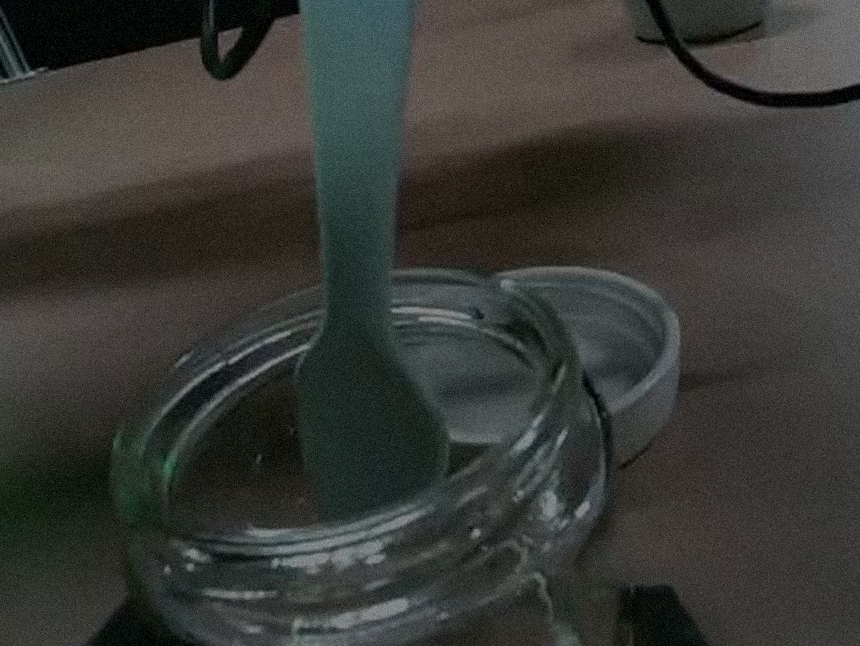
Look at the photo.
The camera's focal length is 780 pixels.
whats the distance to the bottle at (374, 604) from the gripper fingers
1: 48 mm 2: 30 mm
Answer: 1
